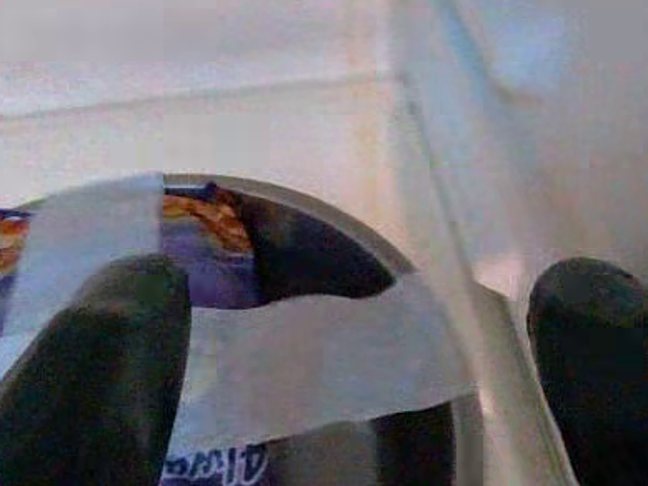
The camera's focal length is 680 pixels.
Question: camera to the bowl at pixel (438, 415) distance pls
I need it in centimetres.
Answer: 15.1 centimetres or so.

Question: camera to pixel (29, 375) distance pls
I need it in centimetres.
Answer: 6.4 centimetres or so.

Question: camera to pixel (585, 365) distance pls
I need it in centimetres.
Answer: 8.2 centimetres or so.

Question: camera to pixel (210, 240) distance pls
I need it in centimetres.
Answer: 19.1 centimetres or so.

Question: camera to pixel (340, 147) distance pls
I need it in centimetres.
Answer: 32.4 centimetres or so.

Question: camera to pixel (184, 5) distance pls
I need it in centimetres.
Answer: 26.3 centimetres or so.

